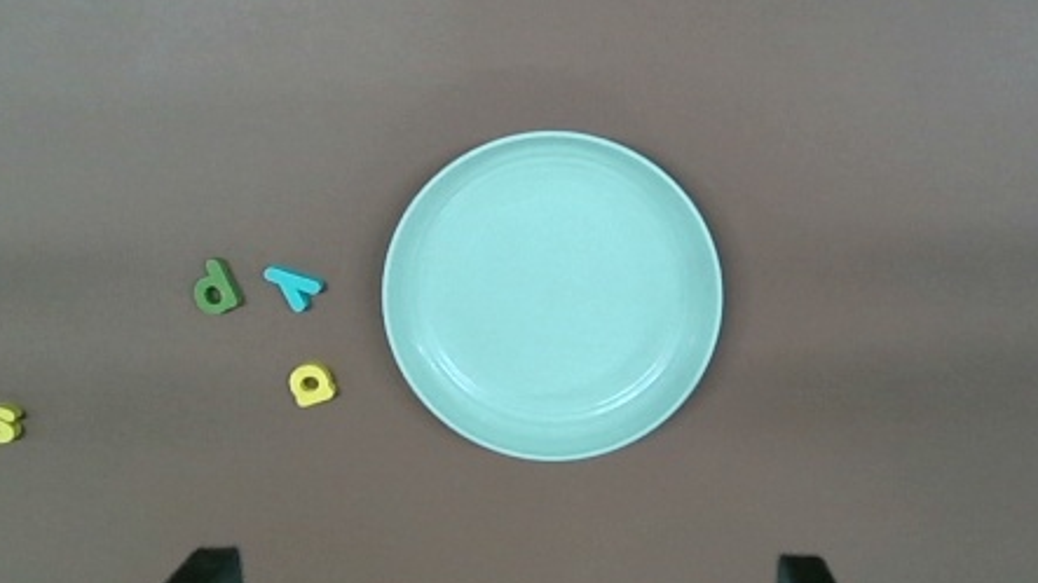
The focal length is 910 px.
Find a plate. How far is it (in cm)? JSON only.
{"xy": [554, 275], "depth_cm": 54.8}
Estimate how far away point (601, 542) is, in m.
0.586
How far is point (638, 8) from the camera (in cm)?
52.0
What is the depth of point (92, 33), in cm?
53.0
